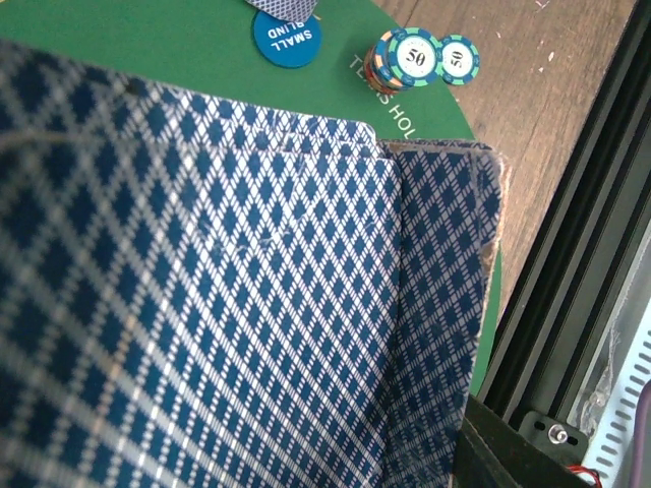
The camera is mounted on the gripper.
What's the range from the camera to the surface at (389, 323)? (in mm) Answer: About 71mm from the camera.
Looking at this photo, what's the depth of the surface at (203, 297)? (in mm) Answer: Depth: 48mm.
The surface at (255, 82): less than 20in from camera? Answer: Yes.
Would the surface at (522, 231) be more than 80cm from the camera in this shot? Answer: No.
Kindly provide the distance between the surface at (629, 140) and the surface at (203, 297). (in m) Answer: I get 0.428m.
